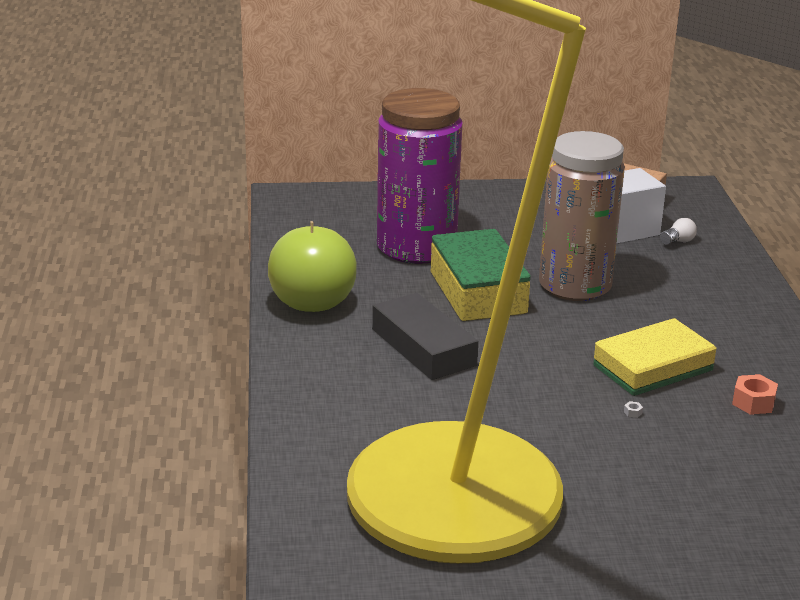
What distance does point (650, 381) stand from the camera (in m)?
1.157

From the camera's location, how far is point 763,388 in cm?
115.1

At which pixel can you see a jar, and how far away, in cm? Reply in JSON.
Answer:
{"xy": [581, 215], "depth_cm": 124.5}

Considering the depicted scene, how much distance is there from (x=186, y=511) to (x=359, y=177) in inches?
31.07

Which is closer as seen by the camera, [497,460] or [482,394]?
[482,394]

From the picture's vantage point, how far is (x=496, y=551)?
961mm

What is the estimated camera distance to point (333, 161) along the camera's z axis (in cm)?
176.8

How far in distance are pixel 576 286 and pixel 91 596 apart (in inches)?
45.27

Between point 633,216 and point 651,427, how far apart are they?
331mm

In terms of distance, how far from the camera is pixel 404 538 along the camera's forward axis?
0.965 m

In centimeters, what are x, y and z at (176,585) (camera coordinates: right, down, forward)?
(-34.3, 43.8, 215.1)

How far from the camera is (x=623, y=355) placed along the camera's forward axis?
1.166 meters

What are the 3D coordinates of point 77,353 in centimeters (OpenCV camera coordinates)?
(-62.8, 10.4, 273.3)

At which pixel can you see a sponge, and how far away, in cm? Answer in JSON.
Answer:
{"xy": [474, 272], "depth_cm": 125.5}

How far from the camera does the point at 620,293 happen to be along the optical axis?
4.294 feet

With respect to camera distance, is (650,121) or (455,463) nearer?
(455,463)

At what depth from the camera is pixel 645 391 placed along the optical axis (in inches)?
45.65

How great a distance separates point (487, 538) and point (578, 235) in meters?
0.380

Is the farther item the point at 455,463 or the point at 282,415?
the point at 282,415
